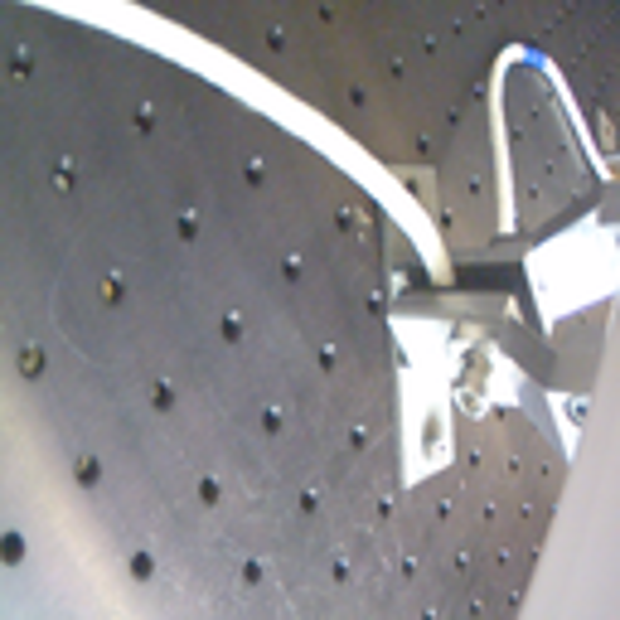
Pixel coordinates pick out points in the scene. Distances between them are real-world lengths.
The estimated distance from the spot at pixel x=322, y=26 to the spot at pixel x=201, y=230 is 73 mm.
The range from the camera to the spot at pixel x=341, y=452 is 170 mm.
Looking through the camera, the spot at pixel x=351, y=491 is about 173 mm away.
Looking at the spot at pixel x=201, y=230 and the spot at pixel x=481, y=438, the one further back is the spot at pixel x=481, y=438.
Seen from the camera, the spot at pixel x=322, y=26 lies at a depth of 169 mm.
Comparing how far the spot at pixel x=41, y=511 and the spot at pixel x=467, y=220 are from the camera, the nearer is the spot at pixel x=41, y=511.
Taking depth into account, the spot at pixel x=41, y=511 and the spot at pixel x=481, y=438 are 179 mm apart.
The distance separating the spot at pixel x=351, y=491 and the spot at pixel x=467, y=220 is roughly 103 mm.
